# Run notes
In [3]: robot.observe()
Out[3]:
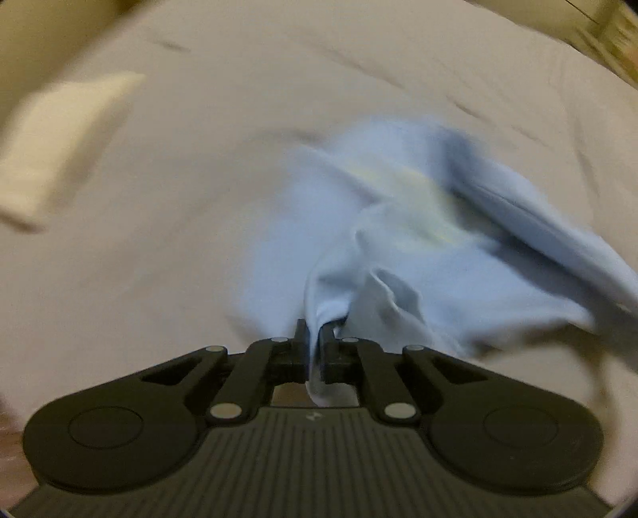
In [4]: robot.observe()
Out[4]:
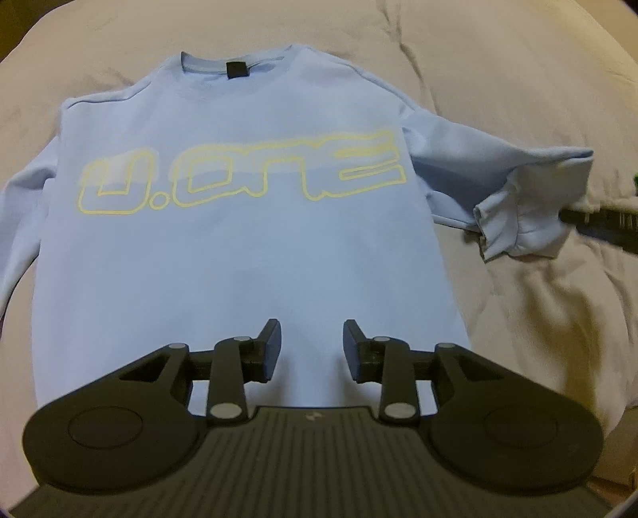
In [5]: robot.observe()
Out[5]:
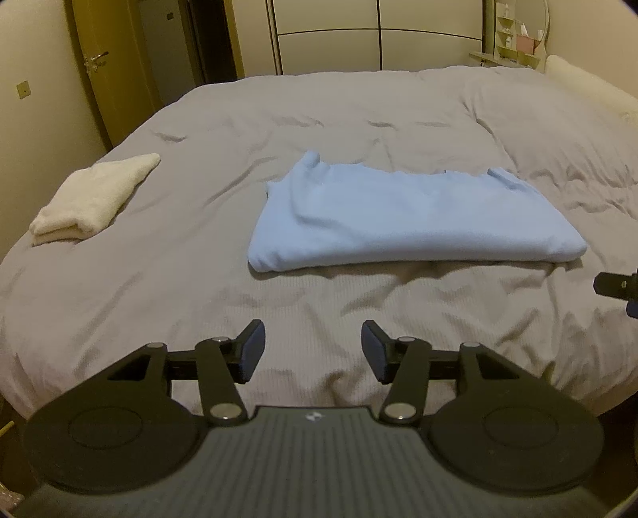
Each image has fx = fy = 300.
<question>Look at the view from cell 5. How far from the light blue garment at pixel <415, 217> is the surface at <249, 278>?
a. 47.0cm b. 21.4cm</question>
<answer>b.</answer>
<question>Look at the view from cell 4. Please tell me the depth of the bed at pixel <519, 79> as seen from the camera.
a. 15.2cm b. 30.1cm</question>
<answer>b.</answer>
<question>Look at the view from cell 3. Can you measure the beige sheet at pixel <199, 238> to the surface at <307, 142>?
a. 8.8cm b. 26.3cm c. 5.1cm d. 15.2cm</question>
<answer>d.</answer>
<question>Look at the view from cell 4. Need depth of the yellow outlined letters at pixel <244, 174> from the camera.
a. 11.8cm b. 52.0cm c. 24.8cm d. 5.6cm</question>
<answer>c.</answer>
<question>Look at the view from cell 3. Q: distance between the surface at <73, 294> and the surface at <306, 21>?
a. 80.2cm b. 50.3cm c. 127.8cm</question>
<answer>b.</answer>
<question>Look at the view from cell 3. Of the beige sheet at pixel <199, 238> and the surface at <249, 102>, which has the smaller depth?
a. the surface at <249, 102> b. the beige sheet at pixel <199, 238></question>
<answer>b.</answer>
